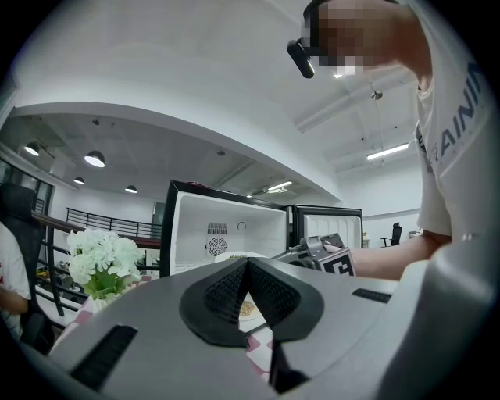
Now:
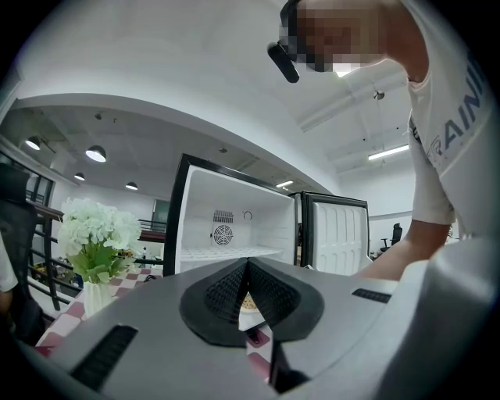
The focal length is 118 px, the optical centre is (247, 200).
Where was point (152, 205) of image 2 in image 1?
[152, 208]
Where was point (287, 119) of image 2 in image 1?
[284, 120]
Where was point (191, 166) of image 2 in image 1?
[179, 192]
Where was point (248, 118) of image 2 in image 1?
[244, 121]
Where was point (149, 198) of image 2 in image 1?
[149, 200]
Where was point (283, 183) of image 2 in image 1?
[282, 183]
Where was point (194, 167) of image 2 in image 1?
[183, 193]
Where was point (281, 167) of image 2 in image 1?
[278, 169]
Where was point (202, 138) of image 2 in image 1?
[200, 142]
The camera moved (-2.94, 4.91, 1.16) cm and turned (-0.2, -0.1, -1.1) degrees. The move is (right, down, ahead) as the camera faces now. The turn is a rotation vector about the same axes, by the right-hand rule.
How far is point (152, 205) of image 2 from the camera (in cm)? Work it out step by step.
Match in image 1: (152, 208)
Lens distortion: too large to triangulate
Depth ≈ 407.0 cm
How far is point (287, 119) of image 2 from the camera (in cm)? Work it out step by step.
Match in image 1: (284, 120)
Lens distortion: too large to triangulate
Depth ≈ 216.7 cm
